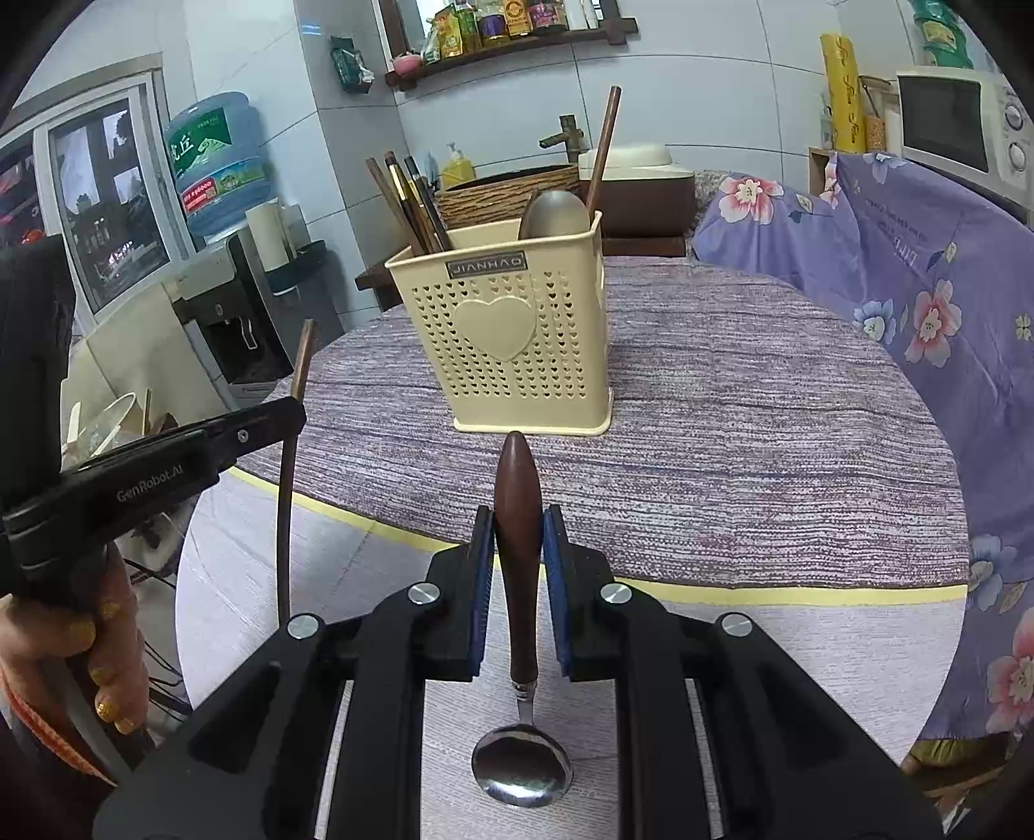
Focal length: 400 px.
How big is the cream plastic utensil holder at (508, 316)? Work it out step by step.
Actual size ≈ 16.5 cm
Opposite edges: (492, 223), (504, 431)
Size in the image = √((504 - 492)² + (431 - 223)²) = 208 px
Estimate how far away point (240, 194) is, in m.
0.696
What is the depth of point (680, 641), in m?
0.063
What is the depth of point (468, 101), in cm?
92.5
